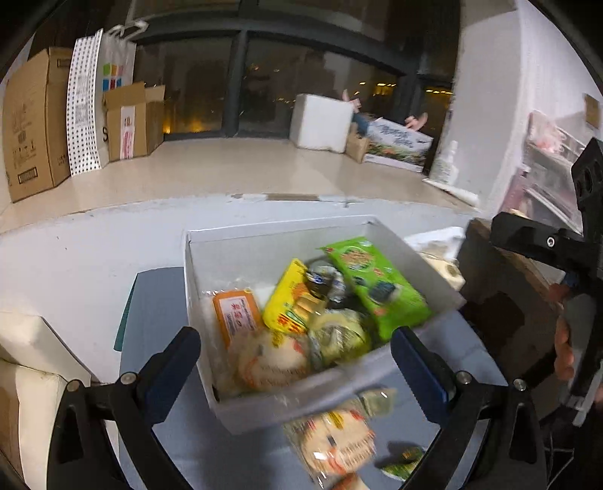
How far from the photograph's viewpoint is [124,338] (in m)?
0.244

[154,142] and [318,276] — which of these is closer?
[318,276]

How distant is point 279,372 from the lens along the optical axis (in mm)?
213

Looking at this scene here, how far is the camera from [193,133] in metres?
0.681

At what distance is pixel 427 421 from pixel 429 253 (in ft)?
0.884

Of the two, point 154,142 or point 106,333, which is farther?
point 154,142

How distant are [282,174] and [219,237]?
226 millimetres

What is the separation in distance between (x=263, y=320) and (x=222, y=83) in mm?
796

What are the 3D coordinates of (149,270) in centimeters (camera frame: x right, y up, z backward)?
(-26.2, -1.6, -35.2)

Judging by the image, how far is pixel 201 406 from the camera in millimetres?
204

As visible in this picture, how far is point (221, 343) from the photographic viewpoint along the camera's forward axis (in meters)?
0.248

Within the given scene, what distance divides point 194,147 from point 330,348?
0.623m

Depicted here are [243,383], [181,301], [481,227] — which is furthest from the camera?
[481,227]

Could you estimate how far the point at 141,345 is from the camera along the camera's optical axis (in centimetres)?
24.2

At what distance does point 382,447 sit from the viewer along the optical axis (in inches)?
7.40

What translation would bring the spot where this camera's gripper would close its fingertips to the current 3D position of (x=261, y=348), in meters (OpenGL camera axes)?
(-0.037, -0.056, -0.095)

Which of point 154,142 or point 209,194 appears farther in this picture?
point 154,142

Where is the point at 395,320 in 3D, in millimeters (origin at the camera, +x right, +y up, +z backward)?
(101, -62, -219)

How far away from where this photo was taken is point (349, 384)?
0.640 ft

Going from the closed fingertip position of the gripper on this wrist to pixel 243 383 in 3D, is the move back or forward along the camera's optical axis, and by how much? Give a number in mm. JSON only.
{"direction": "forward", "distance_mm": 72}

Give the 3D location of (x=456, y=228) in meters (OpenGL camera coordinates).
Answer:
(0.276, 0.056, -0.329)

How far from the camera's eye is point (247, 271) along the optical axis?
325mm

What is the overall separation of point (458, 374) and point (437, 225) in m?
0.553

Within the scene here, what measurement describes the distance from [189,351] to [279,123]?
0.880m

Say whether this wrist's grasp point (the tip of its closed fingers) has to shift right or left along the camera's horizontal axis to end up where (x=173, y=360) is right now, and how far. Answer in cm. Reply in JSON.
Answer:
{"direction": "left", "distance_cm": 5.0}

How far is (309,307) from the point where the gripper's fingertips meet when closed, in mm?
167

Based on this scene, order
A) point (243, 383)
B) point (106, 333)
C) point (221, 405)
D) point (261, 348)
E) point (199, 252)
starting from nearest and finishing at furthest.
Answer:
1. point (221, 405)
2. point (243, 383)
3. point (261, 348)
4. point (199, 252)
5. point (106, 333)
